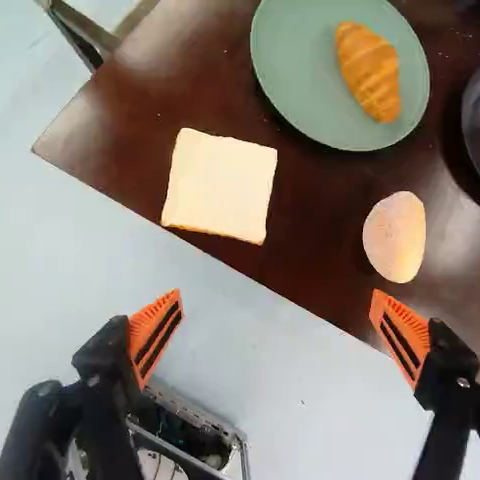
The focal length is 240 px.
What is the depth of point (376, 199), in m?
0.317
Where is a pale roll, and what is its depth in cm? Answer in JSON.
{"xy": [395, 237], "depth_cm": 25.8}
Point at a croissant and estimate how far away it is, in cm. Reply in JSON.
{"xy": [369, 71], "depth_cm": 28.9}
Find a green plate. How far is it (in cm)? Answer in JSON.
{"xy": [297, 85], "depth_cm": 30.4}
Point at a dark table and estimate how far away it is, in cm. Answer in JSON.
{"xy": [333, 296], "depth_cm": 29.2}
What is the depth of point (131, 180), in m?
0.258
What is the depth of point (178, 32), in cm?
28.5
